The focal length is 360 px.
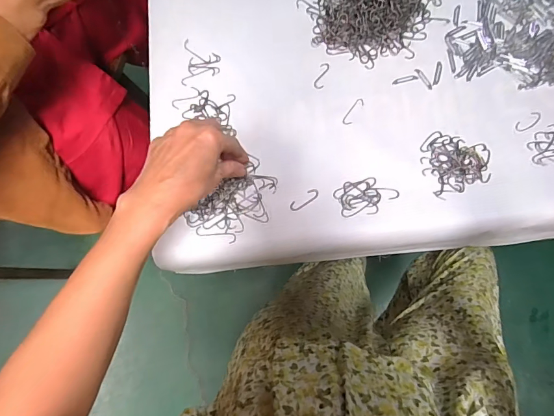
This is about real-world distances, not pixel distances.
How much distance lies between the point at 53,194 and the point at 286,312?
1.222 feet

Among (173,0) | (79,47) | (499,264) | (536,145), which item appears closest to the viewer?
(536,145)

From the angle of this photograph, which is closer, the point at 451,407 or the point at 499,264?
the point at 451,407

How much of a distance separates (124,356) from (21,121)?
919mm

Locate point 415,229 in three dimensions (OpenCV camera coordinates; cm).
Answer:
(16.3, 2.4, 41.5)

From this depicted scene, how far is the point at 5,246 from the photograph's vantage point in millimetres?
1325

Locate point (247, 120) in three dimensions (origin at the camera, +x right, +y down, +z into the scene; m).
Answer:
(-0.035, -0.111, 0.462)

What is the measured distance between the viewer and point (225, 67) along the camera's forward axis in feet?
1.569

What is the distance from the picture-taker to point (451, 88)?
0.442 metres

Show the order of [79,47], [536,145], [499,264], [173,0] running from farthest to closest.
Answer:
1. [499,264]
2. [79,47]
3. [173,0]
4. [536,145]

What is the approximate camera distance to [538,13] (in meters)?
0.444

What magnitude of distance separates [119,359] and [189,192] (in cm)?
107.8

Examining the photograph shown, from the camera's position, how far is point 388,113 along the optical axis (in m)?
0.445

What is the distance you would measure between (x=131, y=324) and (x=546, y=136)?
122.4 cm

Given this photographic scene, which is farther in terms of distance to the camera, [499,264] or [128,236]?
[499,264]

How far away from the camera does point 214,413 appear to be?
1.354ft

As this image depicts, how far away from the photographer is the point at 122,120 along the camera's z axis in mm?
618

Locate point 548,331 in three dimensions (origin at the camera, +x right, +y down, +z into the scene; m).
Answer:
(0.890, 0.404, 1.130)

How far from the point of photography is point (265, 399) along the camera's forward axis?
36.7cm

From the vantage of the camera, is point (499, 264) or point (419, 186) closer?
point (419, 186)

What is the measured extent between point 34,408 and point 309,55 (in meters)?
0.442

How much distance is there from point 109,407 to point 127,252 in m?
1.084

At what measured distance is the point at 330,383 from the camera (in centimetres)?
36.1
